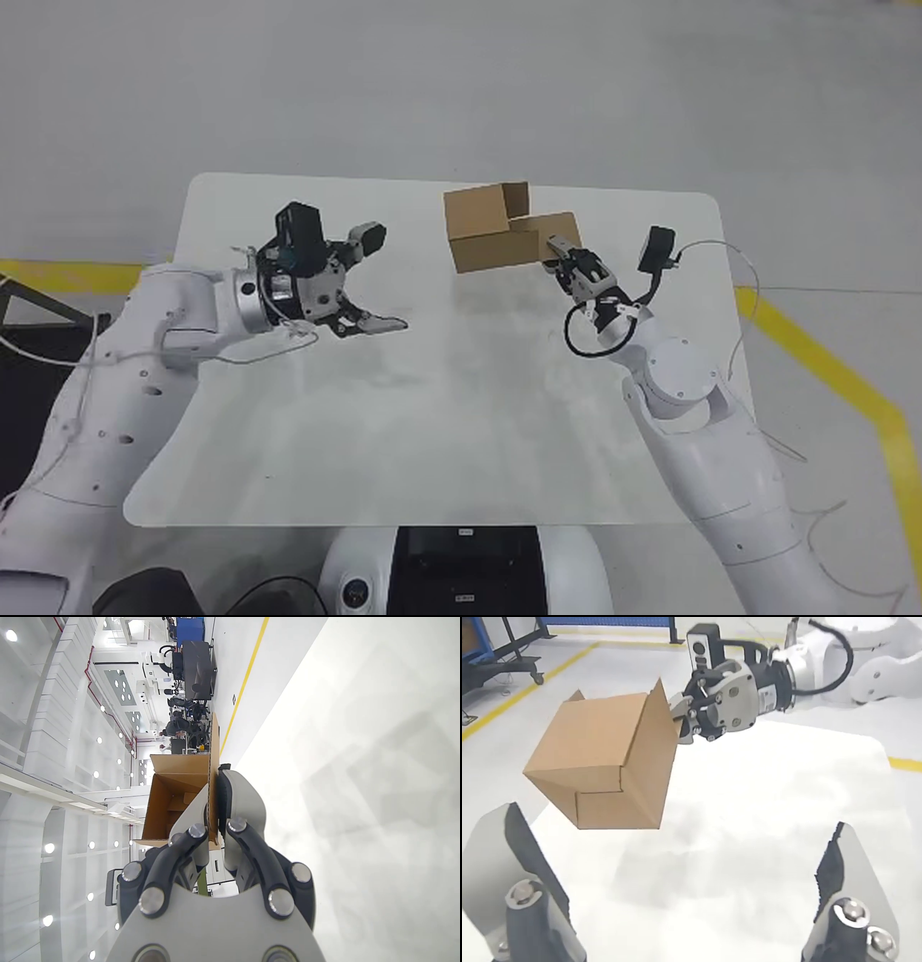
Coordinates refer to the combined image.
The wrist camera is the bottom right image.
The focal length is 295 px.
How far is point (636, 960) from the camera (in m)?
0.32
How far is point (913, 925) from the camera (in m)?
0.35
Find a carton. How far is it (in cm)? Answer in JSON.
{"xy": [601, 768], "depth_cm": 19.1}
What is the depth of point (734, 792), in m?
0.52
